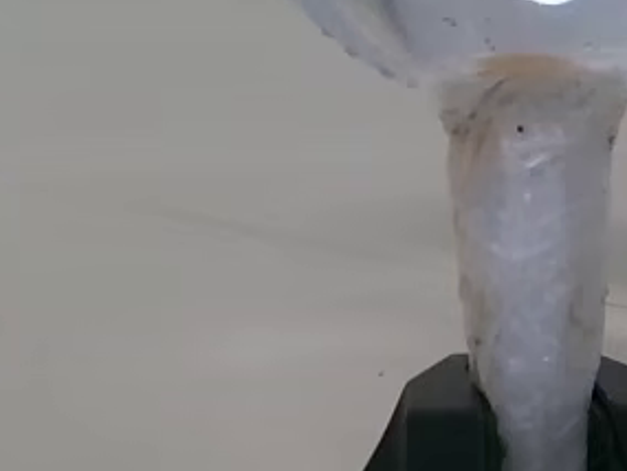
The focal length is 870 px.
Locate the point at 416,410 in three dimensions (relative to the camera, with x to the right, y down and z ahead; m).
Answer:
(0.009, 0.015, 0.074)

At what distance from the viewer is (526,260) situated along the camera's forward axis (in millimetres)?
74

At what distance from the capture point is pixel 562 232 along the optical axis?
2.90 inches

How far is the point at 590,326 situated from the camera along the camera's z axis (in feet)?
0.247

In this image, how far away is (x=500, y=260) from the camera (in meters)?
0.075

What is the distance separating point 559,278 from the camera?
74 millimetres

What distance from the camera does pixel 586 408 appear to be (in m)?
0.075

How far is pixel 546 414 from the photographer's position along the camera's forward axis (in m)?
0.074

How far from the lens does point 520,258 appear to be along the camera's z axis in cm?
7.4

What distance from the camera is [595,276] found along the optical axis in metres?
0.076
